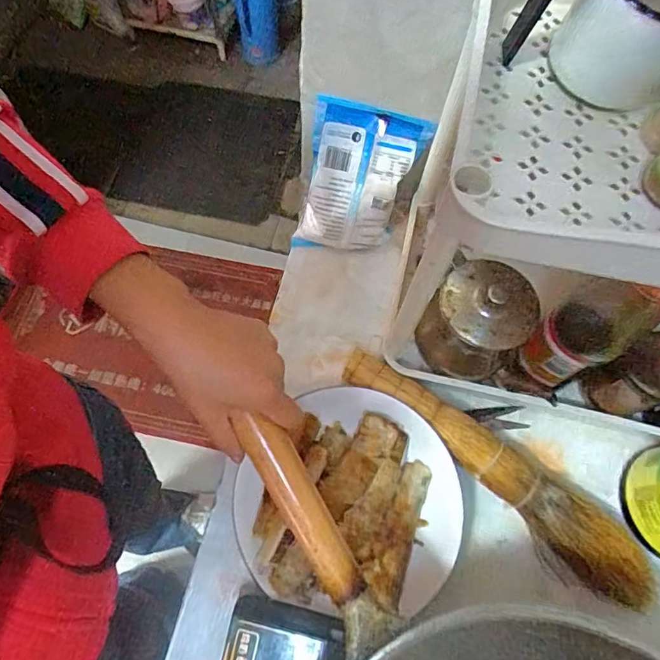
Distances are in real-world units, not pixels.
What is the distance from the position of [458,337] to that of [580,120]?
0.189 m

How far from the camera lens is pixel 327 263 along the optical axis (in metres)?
0.574

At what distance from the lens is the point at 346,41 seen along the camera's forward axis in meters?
0.433

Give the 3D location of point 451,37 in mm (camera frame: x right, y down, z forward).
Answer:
(99, -239, 408)

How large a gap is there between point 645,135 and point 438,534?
34.6 centimetres

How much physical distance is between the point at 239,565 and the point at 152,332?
0.250m

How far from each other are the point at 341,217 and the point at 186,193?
28.0 centimetres

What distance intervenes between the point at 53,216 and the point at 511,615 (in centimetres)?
37.7

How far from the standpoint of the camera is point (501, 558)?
48.5 centimetres

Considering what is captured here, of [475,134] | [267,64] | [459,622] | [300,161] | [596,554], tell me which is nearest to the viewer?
[475,134]

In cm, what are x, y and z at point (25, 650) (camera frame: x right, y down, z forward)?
(-17.4, 18.1, 29.7)

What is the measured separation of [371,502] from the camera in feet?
1.437

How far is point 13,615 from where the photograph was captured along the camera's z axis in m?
0.286

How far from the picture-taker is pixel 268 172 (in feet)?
2.022

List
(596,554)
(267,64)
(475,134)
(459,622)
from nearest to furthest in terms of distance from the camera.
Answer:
(475,134) < (459,622) < (596,554) < (267,64)

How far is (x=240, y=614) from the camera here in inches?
16.16

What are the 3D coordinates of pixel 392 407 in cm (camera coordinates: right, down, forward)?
(5.6, 7.0, 48.4)

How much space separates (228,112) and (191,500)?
2.767 ft

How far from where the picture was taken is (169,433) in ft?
3.973

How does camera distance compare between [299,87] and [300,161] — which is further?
[300,161]

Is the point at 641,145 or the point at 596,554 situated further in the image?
the point at 596,554

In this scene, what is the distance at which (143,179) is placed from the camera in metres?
0.710

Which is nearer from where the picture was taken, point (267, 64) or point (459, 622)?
point (459, 622)
